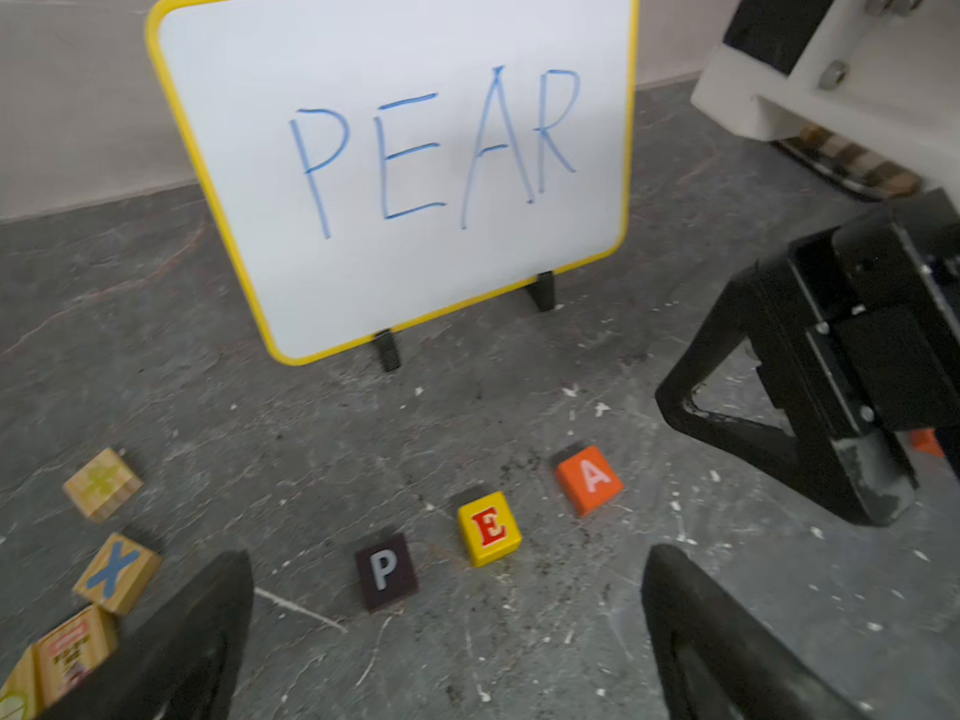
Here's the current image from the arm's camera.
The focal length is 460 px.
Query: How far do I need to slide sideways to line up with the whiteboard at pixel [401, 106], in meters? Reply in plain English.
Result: Relative to the jaws, the side-to-side position of the whiteboard at pixel [401, 106] is 0.029 m to the left.
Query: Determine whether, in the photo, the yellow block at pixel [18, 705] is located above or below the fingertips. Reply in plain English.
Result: In the photo, the yellow block at pixel [18, 705] is below the fingertips.
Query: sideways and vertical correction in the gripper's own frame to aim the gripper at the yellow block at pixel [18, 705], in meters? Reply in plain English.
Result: The sideways and vertical offset from the gripper's axis to the yellow block at pixel [18, 705] is 0.209 m to the left and 0.169 m down.
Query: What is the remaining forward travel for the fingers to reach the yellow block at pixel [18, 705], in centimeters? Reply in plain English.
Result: Ignoring sideways offset, the yellow block at pixel [18, 705] is ahead of the fingertips along the gripper's pointing direction by 5.8 cm.
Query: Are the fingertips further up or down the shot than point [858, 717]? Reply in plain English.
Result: In the shot, the fingertips appear further up.
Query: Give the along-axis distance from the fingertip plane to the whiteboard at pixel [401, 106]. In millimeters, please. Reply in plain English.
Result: Counting only the direction the gripper points, the whiteboard at pixel [401, 106] is ahead of the jaw tips by 249 mm.
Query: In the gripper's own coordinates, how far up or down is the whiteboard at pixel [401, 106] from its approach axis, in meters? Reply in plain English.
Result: The up/down offset of the whiteboard at pixel [401, 106] from the tool axis, in gripper coordinates, is 0.069 m up.
